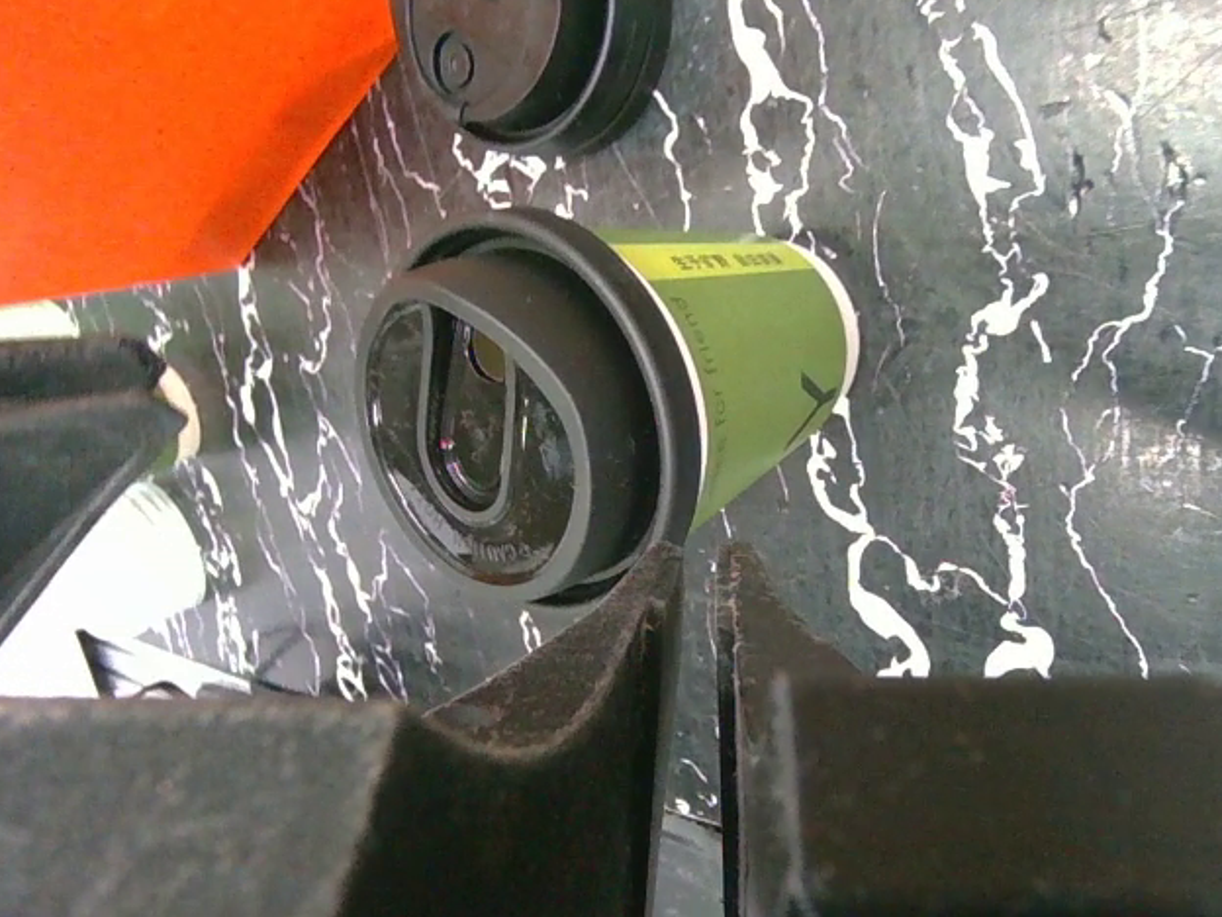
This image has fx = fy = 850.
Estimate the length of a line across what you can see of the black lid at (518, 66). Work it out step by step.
Real span ~ 7.7 cm
Edges: (416, 66), (660, 66)
Span in pixels = 660 - 416 = 244 px
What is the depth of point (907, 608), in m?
0.269
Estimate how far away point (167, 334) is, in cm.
49.2
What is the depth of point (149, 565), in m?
0.545
